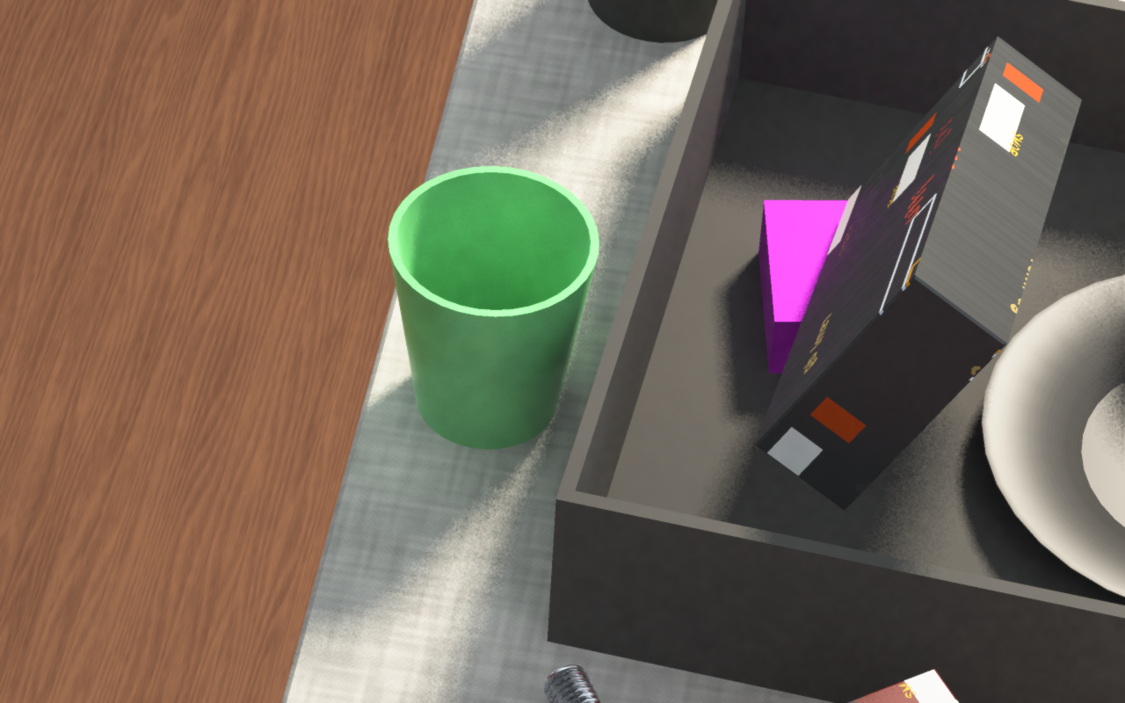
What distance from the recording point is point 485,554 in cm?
154.2

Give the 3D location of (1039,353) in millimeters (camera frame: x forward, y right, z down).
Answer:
(1598, 174, 1)

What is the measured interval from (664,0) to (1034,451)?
0.854ft

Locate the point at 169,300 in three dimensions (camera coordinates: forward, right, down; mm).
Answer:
(2848, -257, -33)

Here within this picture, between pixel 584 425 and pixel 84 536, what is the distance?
1.263 meters

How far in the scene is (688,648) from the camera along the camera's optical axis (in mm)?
1501

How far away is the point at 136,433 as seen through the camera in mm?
2768

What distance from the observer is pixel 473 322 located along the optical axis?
151.4 cm

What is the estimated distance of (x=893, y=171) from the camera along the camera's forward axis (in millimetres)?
1576

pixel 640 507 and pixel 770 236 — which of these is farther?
pixel 770 236

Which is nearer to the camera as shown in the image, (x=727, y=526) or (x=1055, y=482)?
(x=727, y=526)

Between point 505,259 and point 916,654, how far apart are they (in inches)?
8.76

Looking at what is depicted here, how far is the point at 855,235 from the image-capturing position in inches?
61.48

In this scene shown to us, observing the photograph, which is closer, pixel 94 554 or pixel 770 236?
pixel 770 236

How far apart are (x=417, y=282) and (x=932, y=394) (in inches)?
7.48

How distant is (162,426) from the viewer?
2773 millimetres

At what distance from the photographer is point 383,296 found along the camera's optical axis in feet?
9.380

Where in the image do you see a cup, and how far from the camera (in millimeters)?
[490,266], 1585 millimeters
